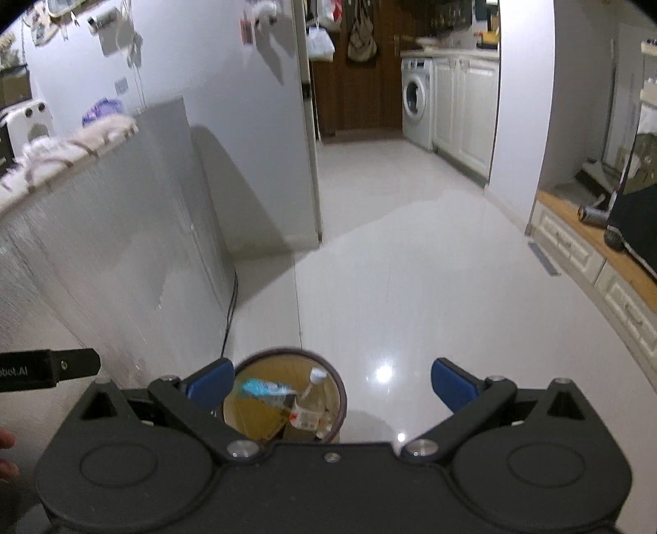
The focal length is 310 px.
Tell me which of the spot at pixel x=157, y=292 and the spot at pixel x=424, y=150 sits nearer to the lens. the spot at pixel x=157, y=292
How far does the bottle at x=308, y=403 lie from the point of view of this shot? 57.7 centimeters
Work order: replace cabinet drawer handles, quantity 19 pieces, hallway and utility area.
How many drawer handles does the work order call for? 19 pieces
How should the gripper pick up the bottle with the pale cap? Grip it gently near the neck and lift it straight up so the plastic doesn't crumple.
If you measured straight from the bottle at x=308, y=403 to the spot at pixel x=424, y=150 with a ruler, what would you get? 247.8 centimeters
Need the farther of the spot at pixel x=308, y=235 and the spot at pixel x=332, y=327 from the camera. the spot at pixel x=308, y=235
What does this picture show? A black gripper with blue pads is held above a round bin containing plastic bottles, on a shiny pale floor that leads to a room with a front-loading washing machine and white cabinets.
